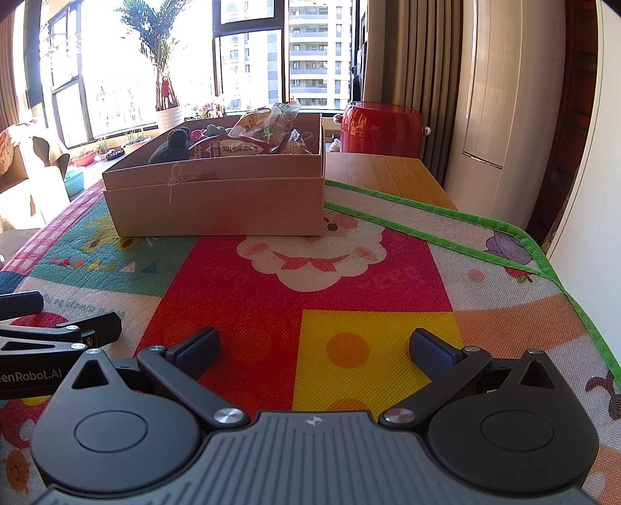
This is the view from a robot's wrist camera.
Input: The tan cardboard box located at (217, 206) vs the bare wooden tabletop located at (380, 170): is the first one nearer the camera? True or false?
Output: True.
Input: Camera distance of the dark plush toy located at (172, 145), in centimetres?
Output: 22.2
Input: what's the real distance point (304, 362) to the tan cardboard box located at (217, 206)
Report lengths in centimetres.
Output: 13.7
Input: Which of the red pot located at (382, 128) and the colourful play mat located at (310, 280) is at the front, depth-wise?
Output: colourful play mat
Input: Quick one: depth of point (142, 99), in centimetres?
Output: 235.1
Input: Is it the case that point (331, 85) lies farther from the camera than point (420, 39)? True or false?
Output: True.
